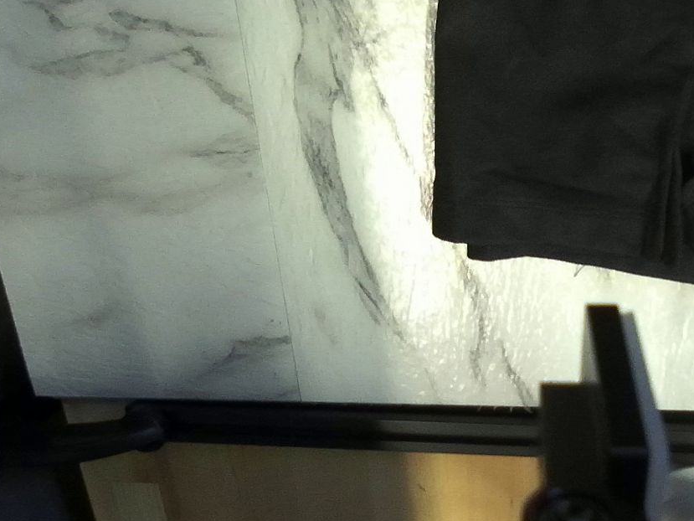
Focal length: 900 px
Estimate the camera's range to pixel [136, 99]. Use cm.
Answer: approximately 47.3 cm
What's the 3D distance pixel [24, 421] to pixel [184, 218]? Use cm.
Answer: approximately 15.8 cm
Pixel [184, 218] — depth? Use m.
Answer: approximately 0.490 m
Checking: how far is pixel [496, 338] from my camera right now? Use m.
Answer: approximately 0.464 m
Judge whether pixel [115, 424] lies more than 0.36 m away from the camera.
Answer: yes
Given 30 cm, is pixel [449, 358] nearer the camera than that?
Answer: no
